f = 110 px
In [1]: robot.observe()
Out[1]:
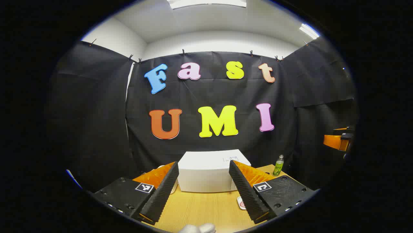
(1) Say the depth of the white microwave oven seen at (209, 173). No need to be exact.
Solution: 17 inches
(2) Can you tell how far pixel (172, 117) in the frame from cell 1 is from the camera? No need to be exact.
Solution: 33 inches
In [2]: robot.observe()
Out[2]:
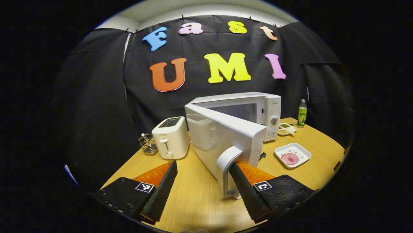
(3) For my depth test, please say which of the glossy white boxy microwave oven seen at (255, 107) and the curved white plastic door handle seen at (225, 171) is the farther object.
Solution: the glossy white boxy microwave oven
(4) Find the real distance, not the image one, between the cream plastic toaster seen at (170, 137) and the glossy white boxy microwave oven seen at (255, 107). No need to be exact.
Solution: 14 inches
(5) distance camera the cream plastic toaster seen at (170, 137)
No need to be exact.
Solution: 14 inches
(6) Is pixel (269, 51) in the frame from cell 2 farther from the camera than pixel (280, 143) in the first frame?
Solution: no
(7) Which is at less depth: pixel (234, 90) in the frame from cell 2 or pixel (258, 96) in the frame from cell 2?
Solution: pixel (258, 96) in the frame from cell 2
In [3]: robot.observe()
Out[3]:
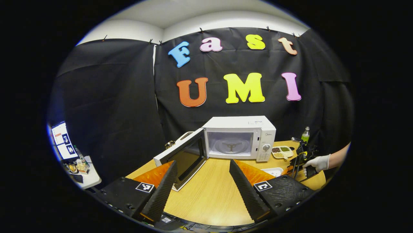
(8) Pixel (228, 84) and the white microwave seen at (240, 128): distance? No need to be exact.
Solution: 20 inches
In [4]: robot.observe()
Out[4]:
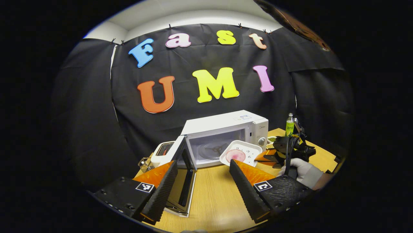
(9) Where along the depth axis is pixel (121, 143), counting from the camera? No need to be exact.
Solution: 24 inches
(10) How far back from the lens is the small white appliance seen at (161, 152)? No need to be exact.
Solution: 17 inches
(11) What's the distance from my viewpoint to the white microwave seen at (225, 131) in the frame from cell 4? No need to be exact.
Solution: 16 inches
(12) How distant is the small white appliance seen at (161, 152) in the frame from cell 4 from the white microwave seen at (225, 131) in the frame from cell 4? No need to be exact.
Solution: 12 inches
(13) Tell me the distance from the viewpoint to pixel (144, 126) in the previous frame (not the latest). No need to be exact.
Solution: 34 inches
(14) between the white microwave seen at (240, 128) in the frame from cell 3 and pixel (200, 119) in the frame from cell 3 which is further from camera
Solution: pixel (200, 119) in the frame from cell 3
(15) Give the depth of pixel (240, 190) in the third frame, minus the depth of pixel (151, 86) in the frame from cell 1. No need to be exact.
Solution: -30 inches
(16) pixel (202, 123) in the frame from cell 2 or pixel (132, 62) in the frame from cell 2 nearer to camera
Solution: pixel (202, 123) in the frame from cell 2
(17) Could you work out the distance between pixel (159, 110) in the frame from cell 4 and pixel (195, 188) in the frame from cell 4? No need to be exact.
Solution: 25 inches
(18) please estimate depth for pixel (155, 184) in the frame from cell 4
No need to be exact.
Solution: 3 inches
